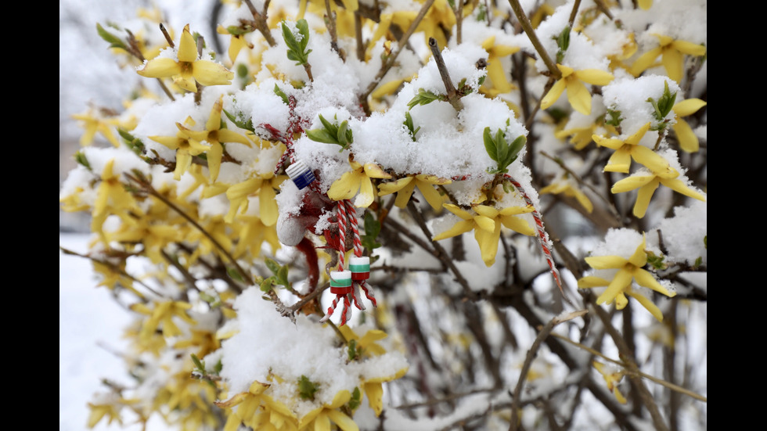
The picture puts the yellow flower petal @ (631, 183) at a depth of 25 centimetres.
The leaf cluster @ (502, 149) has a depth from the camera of 21 centimetres.
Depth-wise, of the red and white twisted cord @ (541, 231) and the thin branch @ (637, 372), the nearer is the red and white twisted cord.
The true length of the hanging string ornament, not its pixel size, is 5 centimetres.
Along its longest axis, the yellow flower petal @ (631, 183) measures 2 centimetres.
